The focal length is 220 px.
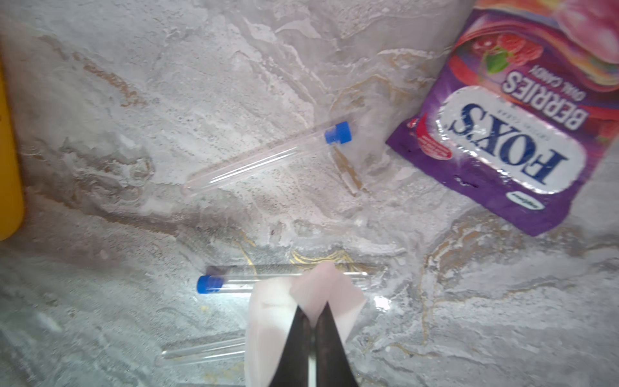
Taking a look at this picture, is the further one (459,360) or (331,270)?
(459,360)

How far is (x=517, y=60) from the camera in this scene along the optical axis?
0.131 metres

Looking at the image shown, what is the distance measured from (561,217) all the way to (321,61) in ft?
0.688

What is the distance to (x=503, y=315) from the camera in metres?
0.187

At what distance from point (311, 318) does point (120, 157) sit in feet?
0.791

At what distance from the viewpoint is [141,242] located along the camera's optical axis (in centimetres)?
22.2

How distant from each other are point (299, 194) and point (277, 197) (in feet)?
0.069

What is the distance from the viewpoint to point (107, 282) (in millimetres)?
233

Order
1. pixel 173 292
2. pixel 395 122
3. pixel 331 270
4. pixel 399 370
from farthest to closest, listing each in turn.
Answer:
pixel 173 292 → pixel 399 370 → pixel 395 122 → pixel 331 270

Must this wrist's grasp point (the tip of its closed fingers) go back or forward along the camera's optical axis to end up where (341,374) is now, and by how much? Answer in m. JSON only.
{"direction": "back", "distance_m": 0.036}

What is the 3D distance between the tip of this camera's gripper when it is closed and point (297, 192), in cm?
11.3

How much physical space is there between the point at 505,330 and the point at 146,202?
34.8cm

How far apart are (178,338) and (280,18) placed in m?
0.306

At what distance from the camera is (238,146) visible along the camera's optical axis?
198 mm

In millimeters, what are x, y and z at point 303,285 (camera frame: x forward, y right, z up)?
(88, -2, -36)

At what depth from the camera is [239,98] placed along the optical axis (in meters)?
0.193

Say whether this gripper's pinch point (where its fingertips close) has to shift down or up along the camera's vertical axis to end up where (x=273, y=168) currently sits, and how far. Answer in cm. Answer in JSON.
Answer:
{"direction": "up", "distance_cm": 6.9}

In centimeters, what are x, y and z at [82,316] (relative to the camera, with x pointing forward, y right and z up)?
(24.2, -25.3, -13.2)

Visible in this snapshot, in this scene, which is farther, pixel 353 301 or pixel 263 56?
pixel 263 56

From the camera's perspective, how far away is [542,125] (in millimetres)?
138

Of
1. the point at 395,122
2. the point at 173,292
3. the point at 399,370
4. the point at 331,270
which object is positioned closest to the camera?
the point at 331,270

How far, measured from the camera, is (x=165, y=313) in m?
0.228

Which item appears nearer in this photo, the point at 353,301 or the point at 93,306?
the point at 353,301

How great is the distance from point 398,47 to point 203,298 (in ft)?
0.914

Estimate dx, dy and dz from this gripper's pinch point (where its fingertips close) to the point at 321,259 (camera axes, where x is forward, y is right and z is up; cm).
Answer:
(10.5, 1.1, -0.9)

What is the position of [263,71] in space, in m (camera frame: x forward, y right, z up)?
(0.187, -0.039, 0.095)

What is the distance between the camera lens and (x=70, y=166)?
222mm
